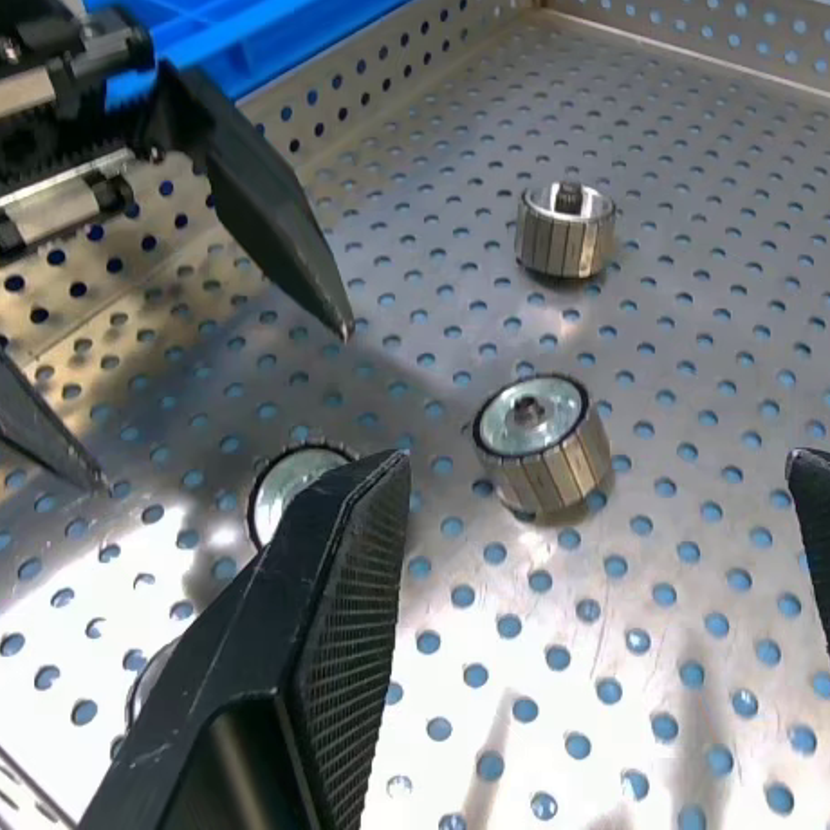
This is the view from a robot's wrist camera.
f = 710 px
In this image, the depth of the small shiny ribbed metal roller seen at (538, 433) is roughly 0.19m.
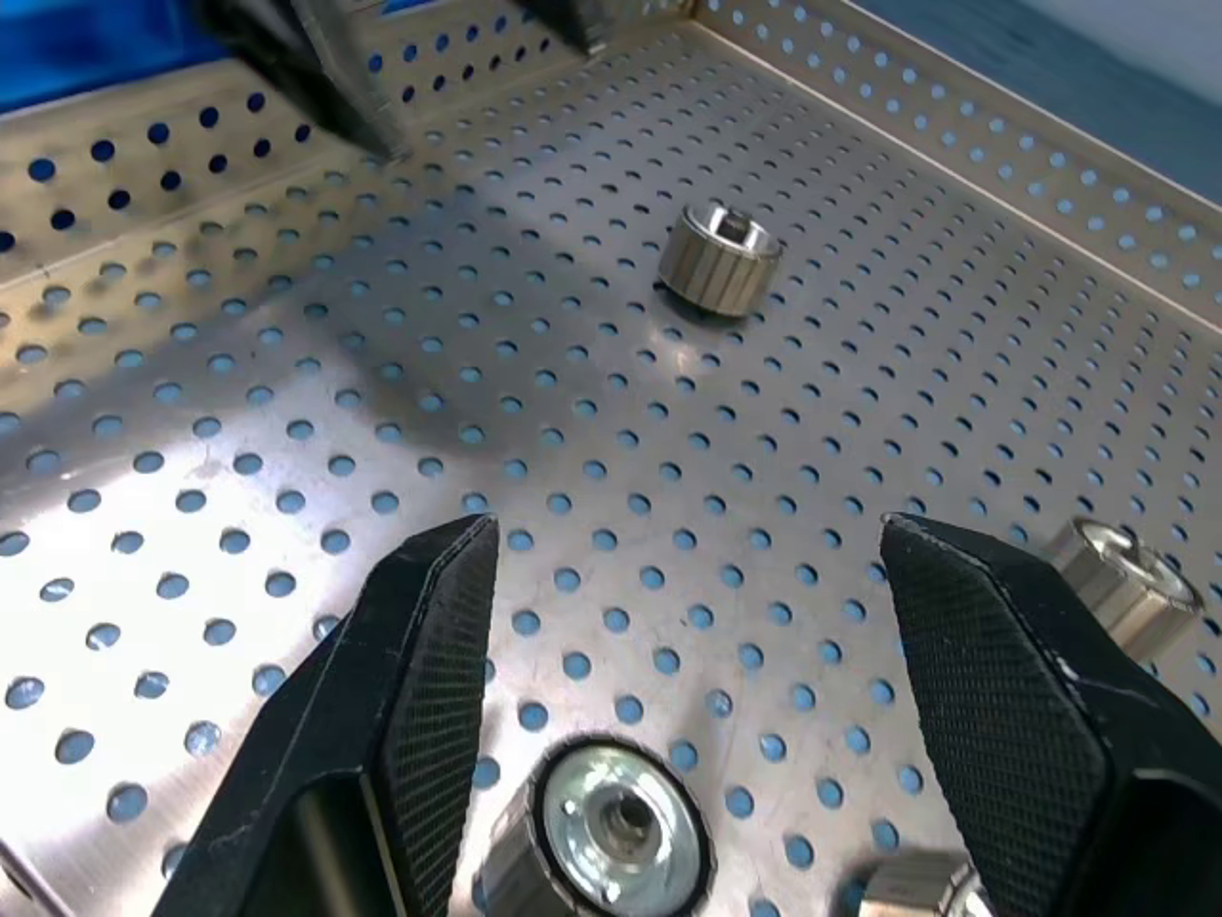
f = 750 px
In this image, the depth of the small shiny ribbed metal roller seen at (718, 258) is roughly 0.22m.
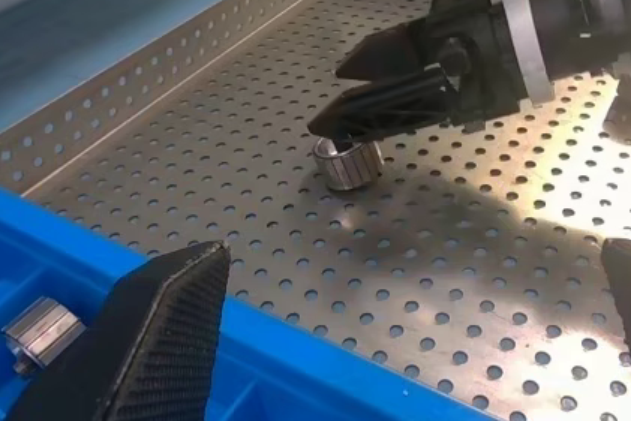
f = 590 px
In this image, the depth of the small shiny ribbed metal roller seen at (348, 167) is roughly 0.32m.
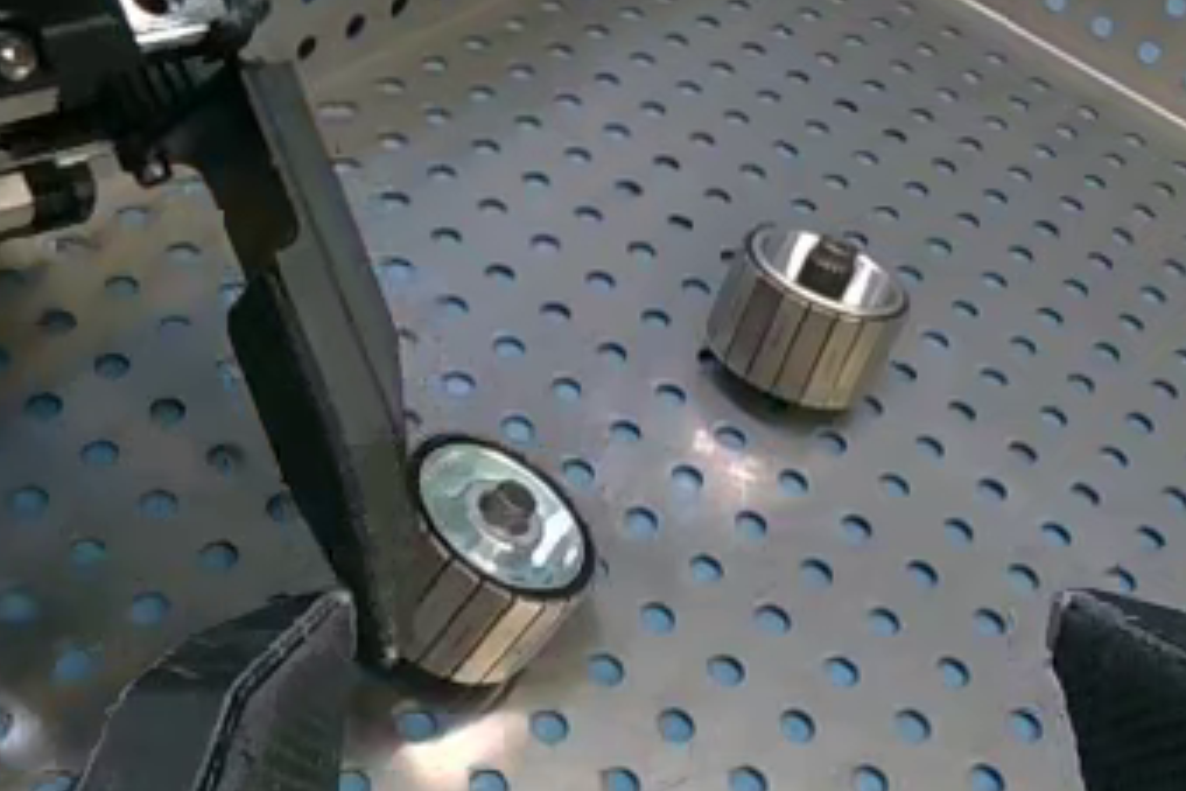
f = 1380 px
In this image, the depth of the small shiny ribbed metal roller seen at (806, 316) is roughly 0.25m.
